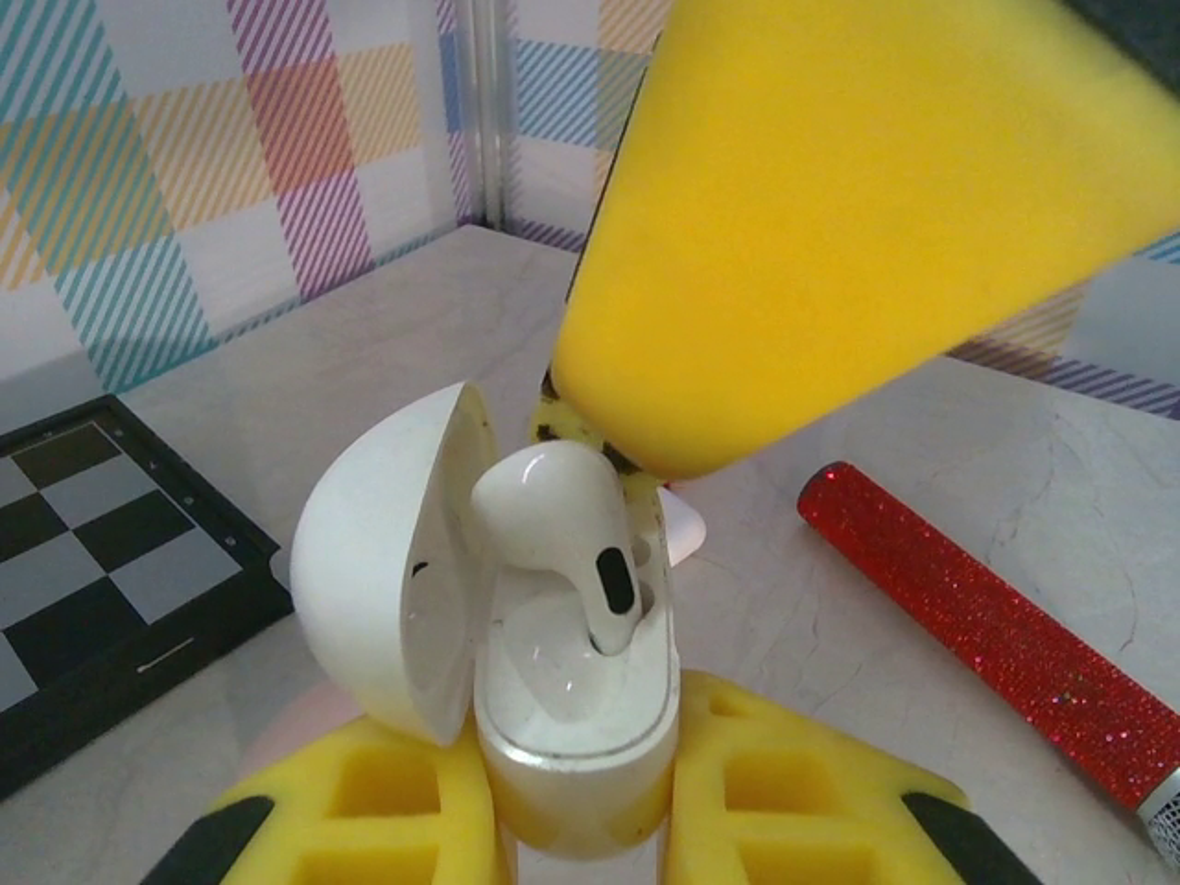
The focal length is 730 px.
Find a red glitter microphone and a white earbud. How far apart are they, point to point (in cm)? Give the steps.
Red glitter microphone: at (1099, 718), depth ≈ 27.0 cm
White earbud: at (550, 507), depth ≈ 7.1 cm
Difference in the image plane ≈ 22.1 cm
Depth difference = 27.0 − 7.1 = 19.9 cm
Distance = √(difference in the image plane² + depth difference²) = √(22.1² + 19.9²) = 29.7 cm
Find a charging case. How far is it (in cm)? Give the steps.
Pixel: (436, 635)
Edge pixels: (336, 461), (675, 741)
Apparent size = √((675 − 336)² + (741 − 461)²) = 440 px
Real size ≈ 4.1 cm
Distance = focal length × real size / apparent size = 730 × 4.1 / 440 = 6.8 cm
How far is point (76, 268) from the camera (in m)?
0.46
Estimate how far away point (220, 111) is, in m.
0.51
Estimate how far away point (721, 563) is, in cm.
37.5
